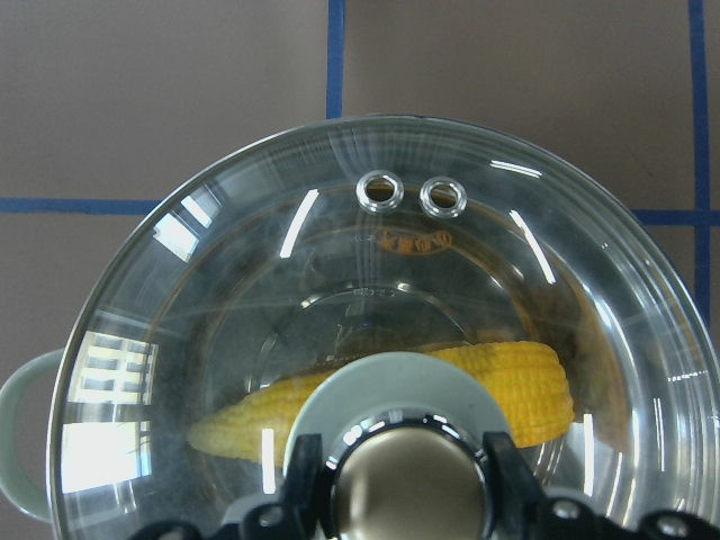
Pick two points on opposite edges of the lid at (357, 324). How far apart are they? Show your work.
True size ≈ 22.8 cm
Edge pixels: (74, 331), (697, 316)
Apparent size = √((697 - 74)² + (331 - 316)²) = 623 px
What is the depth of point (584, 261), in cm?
20.7
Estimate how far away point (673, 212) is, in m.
0.335
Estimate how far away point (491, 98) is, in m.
0.337
